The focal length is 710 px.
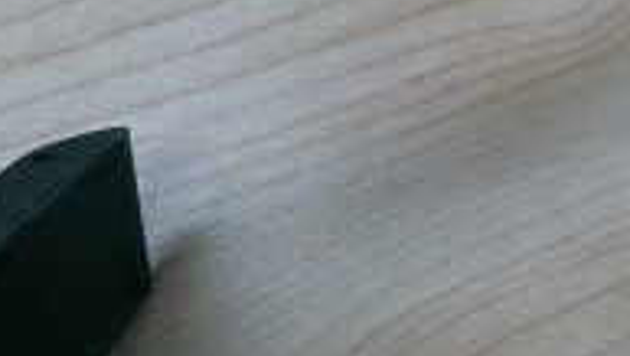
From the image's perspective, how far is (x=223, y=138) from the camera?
10.8cm

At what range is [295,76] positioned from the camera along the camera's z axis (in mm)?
111

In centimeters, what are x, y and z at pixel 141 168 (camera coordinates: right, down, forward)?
(-2.5, -0.2, 10.8)

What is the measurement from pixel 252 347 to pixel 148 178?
0.098 feet

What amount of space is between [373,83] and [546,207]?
0.03 meters

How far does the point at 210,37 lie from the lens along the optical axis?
0.379ft

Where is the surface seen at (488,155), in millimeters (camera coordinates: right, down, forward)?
(26, -3, 102)

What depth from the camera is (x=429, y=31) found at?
0.366 ft

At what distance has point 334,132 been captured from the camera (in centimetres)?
10.6

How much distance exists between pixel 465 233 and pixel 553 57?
0.03 m

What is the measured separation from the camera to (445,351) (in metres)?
0.09

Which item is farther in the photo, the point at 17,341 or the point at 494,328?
the point at 494,328

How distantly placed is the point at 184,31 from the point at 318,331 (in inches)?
2.10

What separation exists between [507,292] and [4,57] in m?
0.09

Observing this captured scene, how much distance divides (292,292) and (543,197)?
38 millimetres

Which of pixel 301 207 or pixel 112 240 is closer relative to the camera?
pixel 112 240

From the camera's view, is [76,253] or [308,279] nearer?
[76,253]

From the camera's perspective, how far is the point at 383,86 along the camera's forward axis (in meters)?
0.11

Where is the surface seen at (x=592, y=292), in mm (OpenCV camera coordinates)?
(38, 16, 92)

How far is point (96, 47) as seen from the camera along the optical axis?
0.12 m

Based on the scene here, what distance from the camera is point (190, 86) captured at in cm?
11.2
